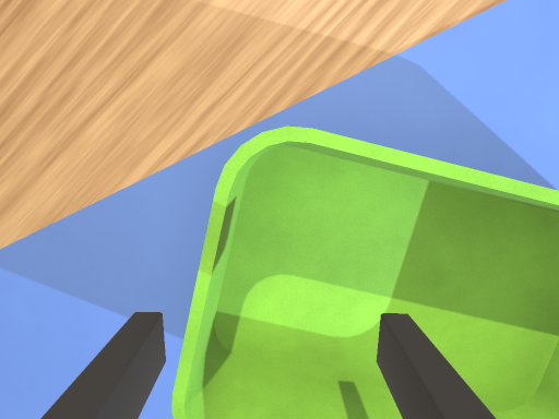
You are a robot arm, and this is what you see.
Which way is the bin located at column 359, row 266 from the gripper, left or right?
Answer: right
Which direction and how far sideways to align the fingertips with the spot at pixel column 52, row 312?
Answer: 5.0 in to the left
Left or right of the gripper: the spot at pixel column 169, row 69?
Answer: left
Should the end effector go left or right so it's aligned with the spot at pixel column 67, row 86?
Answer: left
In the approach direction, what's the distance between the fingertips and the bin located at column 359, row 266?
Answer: ~2.5 in
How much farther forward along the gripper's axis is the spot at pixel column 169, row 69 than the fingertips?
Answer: ~2.9 in
